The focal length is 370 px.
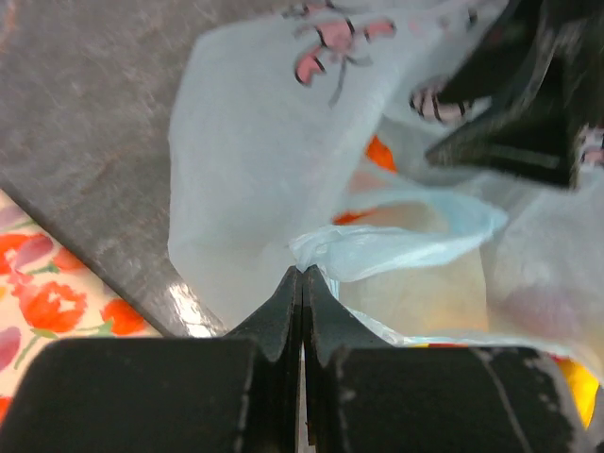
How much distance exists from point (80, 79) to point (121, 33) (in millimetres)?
52

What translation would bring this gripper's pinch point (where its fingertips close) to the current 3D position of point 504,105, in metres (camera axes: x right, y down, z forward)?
(0.090, -0.073, 0.014)

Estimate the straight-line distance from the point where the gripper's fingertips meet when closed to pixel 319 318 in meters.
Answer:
0.059

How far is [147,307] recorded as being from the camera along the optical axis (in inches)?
12.53

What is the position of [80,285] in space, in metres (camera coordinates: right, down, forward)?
(-0.176, 0.045, 0.285)

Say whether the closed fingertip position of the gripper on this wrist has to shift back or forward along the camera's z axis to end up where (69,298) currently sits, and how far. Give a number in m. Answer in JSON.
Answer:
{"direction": "forward", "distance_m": 0.131}

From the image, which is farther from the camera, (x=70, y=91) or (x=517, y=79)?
(x=70, y=91)

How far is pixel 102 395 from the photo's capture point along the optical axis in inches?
1.19

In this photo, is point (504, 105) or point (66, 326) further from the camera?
point (66, 326)

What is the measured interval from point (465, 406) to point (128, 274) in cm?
33.1

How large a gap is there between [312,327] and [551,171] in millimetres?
167

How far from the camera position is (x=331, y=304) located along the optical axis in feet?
0.332

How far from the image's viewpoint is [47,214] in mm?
303

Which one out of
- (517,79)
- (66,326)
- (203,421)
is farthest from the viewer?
(66,326)

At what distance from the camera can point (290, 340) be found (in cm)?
7.9

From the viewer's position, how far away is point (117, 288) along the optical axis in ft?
1.029

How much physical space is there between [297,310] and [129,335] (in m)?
0.246

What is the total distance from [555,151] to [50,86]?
14.34 inches

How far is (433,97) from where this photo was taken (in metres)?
0.248

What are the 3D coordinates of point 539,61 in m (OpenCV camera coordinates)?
(0.085, -0.061, 0.133)

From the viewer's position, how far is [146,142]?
1.040ft

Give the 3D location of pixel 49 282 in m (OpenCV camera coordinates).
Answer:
(-0.195, 0.042, 0.277)

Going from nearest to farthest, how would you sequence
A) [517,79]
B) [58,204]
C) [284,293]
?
[284,293] → [517,79] → [58,204]

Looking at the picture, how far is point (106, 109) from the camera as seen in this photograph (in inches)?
12.22

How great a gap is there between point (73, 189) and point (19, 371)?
5.67 inches

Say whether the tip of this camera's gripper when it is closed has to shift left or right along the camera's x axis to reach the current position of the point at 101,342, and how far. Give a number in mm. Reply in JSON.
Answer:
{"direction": "left", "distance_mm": 17}

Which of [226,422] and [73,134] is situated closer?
[226,422]
